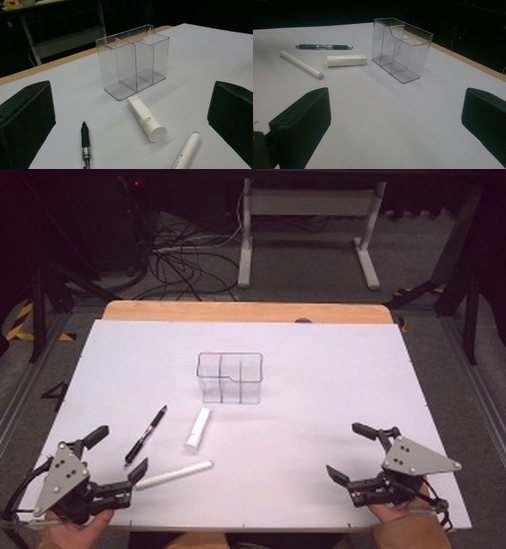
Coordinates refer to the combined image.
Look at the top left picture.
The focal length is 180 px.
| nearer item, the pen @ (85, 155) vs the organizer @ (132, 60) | pen |
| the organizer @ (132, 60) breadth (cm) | 13.5 |
